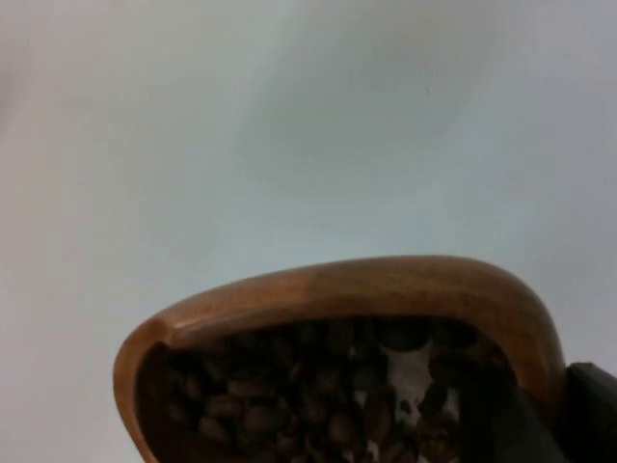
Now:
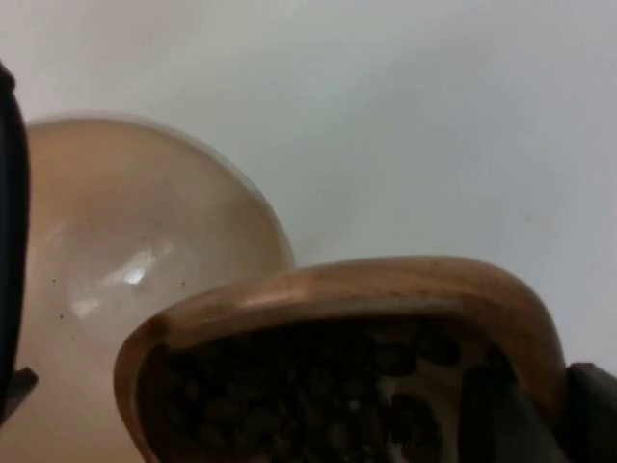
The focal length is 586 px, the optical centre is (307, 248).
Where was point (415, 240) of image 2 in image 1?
[121, 31]
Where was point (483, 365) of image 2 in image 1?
on the gripper
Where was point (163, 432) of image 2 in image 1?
moved
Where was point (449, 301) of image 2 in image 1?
on the gripper
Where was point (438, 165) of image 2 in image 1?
out of view
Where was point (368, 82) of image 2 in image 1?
out of view
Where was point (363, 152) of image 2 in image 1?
out of view
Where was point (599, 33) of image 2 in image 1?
out of view
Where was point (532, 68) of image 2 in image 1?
out of view
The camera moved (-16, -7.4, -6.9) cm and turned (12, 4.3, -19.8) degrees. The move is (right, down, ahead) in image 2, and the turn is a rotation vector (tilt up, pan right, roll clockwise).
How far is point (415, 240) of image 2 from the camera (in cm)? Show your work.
Same point in image 1: (121, 31)
Lens distortion: small
Corrected for the turn = (121, 31) rotated by (-12, -4.3, 19.8) degrees = (147, 103)
Disparity in x = 147 − 415 = -268 px
Pixels from centre = 147 − 307 = -160 px
Depth = (focal length × move right − pixels from centre × move ahead) ÷ disparity = (586 × (-16) − (-160) × (-6.9)) ÷ (-268) = (-9376 − 1104) ÷ (-268) = -10480 ÷ (-268) = 39.1 cm
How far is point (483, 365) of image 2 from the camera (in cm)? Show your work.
Same point in image 1: it moves with the camera, so can't triangulate
Depth ≈ 11.5 cm
